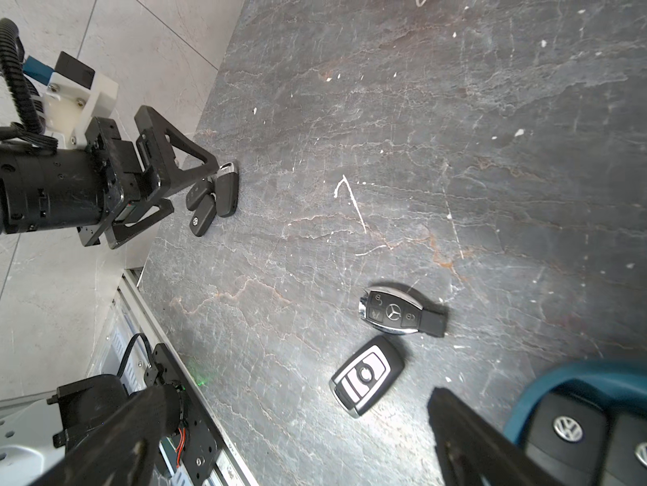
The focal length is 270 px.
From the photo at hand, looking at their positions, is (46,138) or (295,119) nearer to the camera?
(46,138)

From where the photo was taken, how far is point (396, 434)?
242mm

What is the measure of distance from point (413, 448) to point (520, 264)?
0.163 m

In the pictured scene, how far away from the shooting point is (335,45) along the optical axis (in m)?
0.347

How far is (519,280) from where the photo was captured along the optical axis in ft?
0.714

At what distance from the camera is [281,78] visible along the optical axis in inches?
15.33

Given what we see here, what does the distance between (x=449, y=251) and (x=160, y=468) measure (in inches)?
19.08

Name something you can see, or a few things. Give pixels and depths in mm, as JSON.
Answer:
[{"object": "chrome-rimmed car key", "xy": [397, 313], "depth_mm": 243}]

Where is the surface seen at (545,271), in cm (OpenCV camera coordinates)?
(15.8, 1.9, 21.1)

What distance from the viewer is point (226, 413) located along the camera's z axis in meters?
0.344

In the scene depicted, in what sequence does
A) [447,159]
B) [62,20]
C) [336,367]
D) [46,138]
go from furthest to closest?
[62,20] → [336,367] → [447,159] → [46,138]

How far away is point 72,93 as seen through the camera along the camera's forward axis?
0.212 metres

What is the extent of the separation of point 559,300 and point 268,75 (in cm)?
42.2

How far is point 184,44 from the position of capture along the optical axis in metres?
0.484

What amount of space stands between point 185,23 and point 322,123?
366 millimetres

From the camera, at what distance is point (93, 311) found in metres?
0.543

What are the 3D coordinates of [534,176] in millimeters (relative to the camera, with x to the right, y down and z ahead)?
(159, -48, 223)

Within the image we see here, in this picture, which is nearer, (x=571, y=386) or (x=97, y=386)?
(x=571, y=386)
